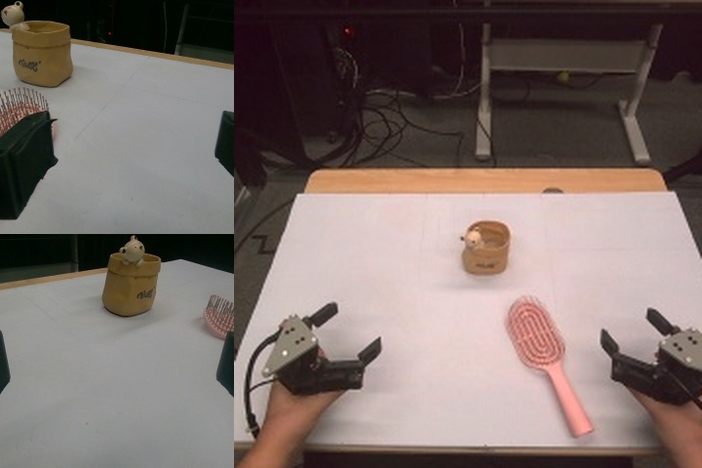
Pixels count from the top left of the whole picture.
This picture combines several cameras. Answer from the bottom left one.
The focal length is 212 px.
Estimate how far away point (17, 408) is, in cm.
17.3
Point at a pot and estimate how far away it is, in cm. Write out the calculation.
Pixel: (131, 282)
Edges: (125, 316), (134, 263)
Size in pixels = sqrt((134 - 125)^2 + (316 - 263)^2) = 54 px
Actual size: about 7.4 cm
Depth = focal length * actual size / size in pixels = 212 * 7.4 / 54 = 29.1 cm
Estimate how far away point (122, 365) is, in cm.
22.6
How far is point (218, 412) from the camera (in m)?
0.180
